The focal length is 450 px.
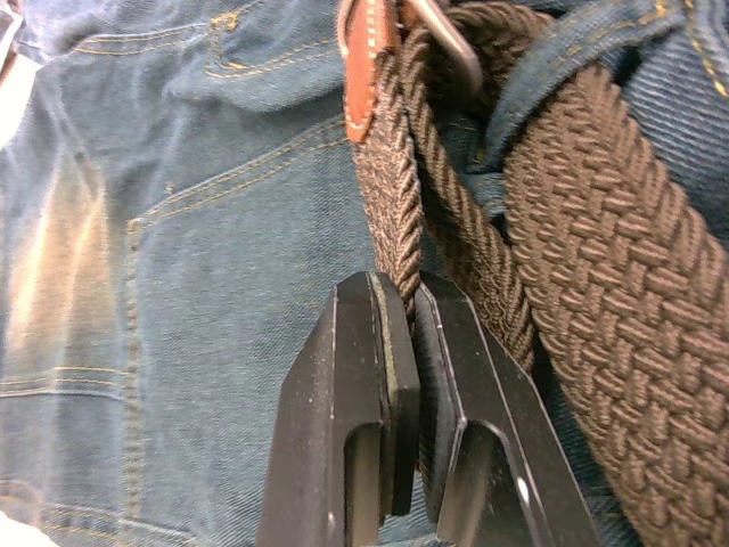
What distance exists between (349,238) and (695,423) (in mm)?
88

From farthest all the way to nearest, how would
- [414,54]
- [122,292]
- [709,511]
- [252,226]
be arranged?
[122,292]
[252,226]
[414,54]
[709,511]

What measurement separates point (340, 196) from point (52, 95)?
21.8 cm

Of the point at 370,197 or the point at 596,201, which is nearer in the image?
the point at 596,201

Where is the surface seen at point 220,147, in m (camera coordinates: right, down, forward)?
(-0.054, -0.047, 0.170)

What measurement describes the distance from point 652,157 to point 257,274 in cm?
10.9

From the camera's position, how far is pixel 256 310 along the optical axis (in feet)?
0.459

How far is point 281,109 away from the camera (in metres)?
0.143

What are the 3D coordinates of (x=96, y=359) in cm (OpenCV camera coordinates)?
(-11.9, 3.9, 20.0)

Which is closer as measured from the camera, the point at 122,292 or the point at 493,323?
the point at 493,323

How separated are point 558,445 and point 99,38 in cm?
27.4

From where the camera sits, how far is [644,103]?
79 mm

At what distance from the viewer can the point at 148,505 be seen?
0.160 m

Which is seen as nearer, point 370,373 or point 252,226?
point 370,373

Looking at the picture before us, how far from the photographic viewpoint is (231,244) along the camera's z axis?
0.509ft

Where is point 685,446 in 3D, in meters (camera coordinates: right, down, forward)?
(0.044, 0.024, 0.061)

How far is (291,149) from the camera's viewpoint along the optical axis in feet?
0.475

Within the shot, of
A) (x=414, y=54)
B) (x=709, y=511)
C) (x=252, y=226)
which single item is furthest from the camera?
(x=252, y=226)

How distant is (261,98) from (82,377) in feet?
0.494

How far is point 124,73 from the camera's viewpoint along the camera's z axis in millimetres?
218

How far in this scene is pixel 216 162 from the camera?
171mm

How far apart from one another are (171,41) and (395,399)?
199mm

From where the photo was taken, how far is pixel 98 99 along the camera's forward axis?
22.9 cm
